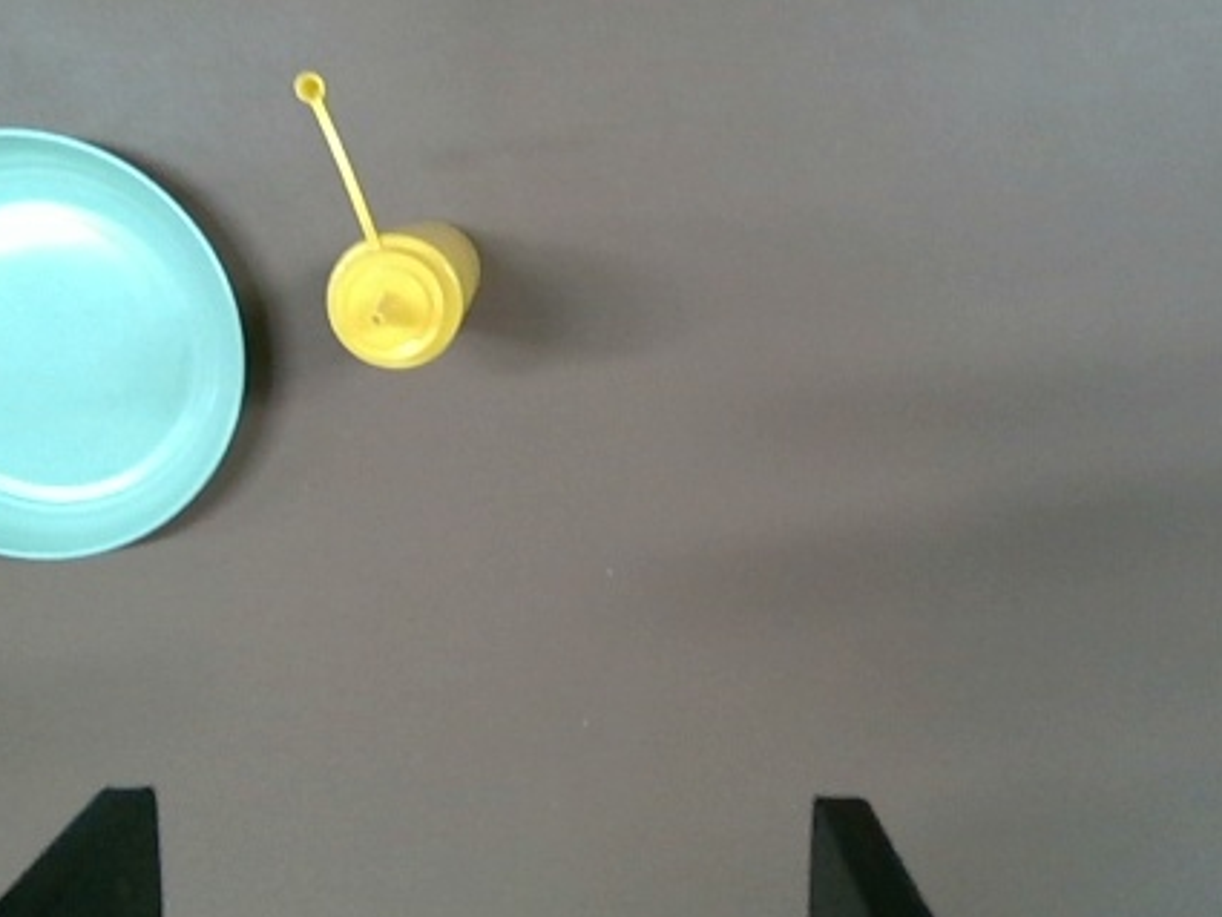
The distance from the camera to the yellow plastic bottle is 38cm.
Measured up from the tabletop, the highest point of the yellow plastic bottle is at 15cm.
